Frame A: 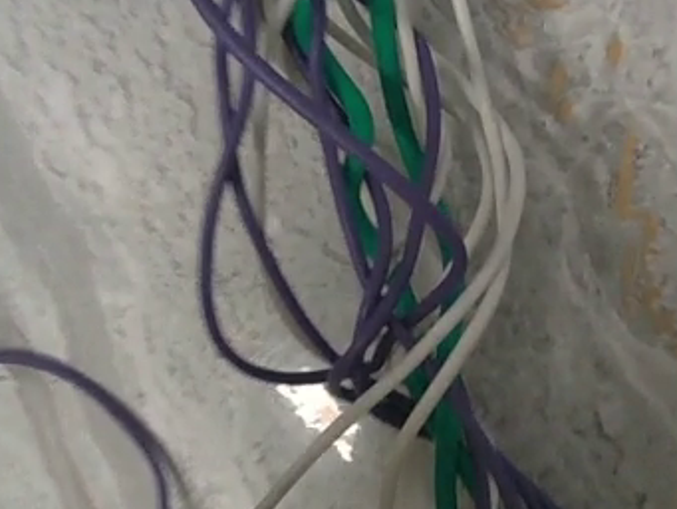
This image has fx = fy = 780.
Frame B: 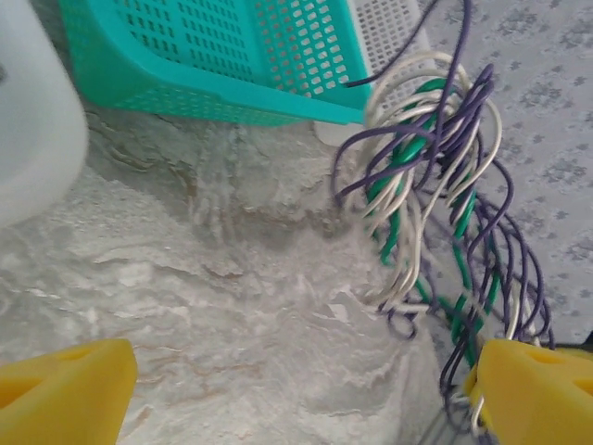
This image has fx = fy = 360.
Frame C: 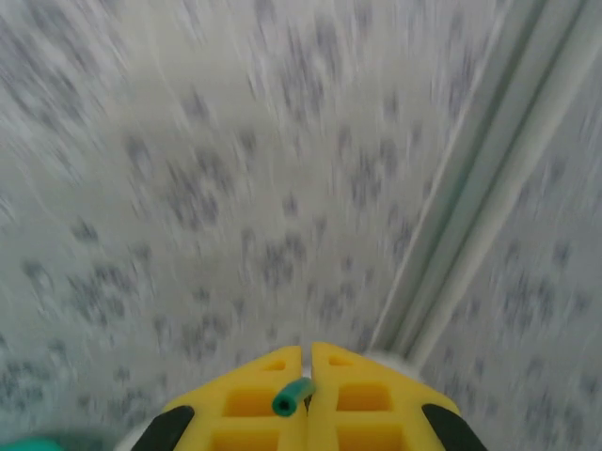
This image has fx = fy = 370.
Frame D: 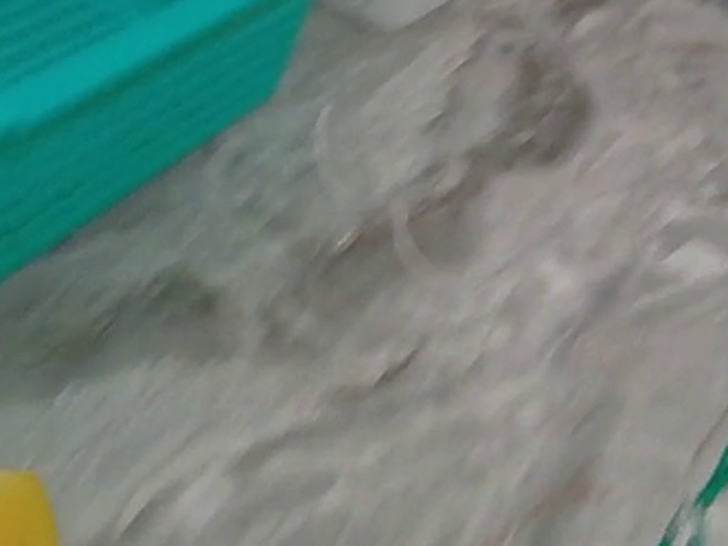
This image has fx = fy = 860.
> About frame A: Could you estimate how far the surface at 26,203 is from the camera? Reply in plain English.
It's roughly 15.0 cm from the lens.
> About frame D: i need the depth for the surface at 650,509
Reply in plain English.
The depth is 29.9 cm.
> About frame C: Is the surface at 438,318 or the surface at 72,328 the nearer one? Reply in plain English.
Looks like the surface at 72,328.
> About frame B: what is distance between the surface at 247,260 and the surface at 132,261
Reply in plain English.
Straight line: 10.4 cm.
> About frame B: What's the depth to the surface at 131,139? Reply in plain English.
About 26.4 cm from the camera.
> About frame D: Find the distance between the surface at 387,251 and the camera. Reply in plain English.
Close to 36.9 cm.
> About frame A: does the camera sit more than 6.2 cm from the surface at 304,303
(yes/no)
Yes.
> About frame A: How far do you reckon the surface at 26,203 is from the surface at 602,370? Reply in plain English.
Just about 10.7 cm.
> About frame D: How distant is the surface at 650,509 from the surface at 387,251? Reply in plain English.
Around 14.6 cm.
